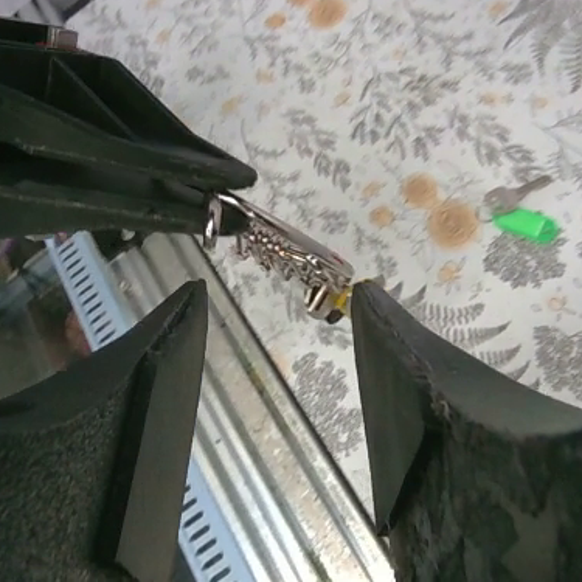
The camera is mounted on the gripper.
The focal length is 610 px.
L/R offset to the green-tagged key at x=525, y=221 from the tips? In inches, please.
Maybe 7 in to the right.

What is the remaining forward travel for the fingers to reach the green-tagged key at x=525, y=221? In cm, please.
21 cm along the approach axis.

